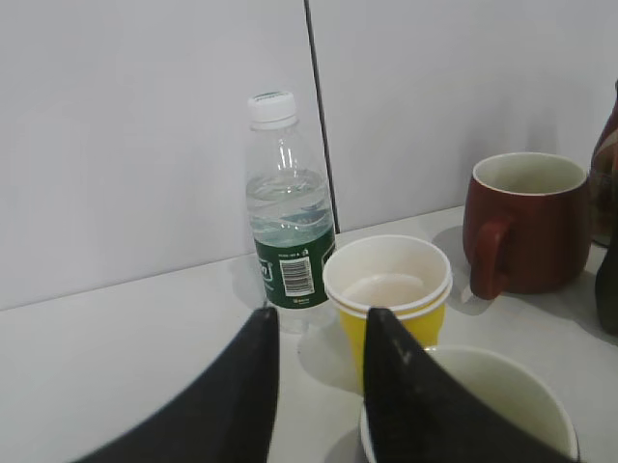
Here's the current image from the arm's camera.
Moving forward 10 inches along where it's aimed, does the hand stay short of the red mug located at x=526, y=219?
1: No 2: Yes
Answer:
1: No
Would moving the gripper 4 inches in its pointing direction leave it still before the yellow cup located at x=398, y=272?
1: Yes 2: No
Answer:
1: Yes
How close are the fingertips to the handle located at x=488, y=282, distance-wise?
1: 6.4 inches 2: 9.4 inches
Answer:
2: 9.4 inches
what sideways move puts the gripper in line with the yellow cup located at x=398, y=272?
1: left by 2.1 inches 2: right by 2.1 inches
Answer:
2: right by 2.1 inches
what's the side-to-side gap from the fingers to the red mug located at x=526, y=219
1: left by 5.7 inches 2: right by 5.7 inches
Answer:
2: right by 5.7 inches
